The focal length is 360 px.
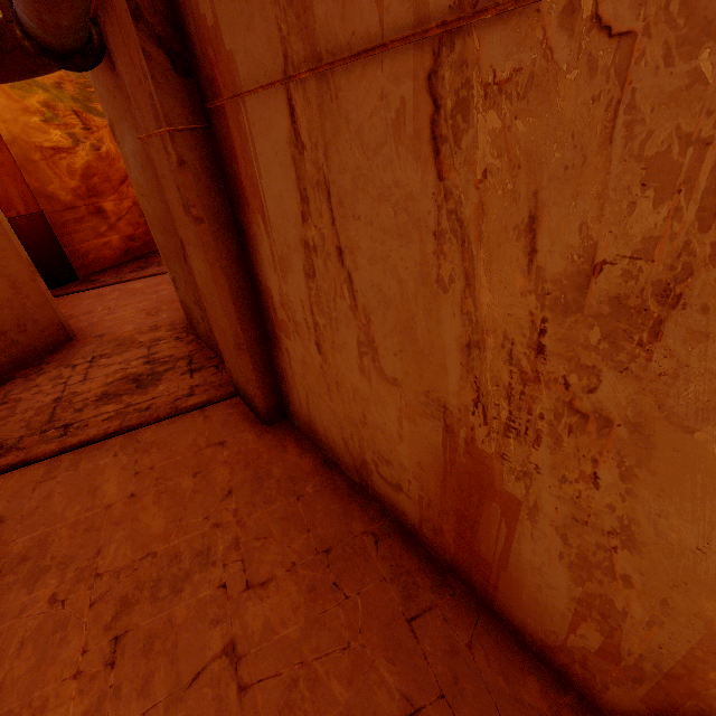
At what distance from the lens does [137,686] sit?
7.64 feet

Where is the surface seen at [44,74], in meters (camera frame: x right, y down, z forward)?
(-3.59, -3.24, 4.09)

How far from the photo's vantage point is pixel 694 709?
1.50 meters

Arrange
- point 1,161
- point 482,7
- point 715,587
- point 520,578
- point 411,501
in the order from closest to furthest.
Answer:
point 482,7, point 715,587, point 520,578, point 411,501, point 1,161

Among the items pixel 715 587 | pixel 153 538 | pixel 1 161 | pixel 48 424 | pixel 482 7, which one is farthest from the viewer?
pixel 1 161

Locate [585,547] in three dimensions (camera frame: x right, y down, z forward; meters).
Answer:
(1.01, 0.84, 1.59)

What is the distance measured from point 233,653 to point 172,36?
425 centimetres

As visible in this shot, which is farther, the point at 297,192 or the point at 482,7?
the point at 297,192

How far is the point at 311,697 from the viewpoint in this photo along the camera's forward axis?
2.20 meters

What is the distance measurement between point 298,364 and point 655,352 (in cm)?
274

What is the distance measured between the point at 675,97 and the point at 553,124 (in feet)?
0.90

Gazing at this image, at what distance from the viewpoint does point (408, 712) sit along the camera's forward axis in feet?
6.89

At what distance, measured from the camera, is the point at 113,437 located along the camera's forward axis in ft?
14.5

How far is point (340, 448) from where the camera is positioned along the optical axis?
11.3ft

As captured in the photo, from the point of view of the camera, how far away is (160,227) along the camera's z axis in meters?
5.17

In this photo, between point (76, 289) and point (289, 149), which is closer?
point (289, 149)

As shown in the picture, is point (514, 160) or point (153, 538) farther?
point (153, 538)

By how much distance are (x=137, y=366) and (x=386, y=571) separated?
514cm

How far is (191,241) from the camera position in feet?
11.3

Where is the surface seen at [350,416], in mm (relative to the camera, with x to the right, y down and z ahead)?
(-60, 485, 2959)

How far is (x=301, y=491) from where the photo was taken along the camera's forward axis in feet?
11.4

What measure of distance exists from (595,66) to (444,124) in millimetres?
486

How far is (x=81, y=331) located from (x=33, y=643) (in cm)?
627
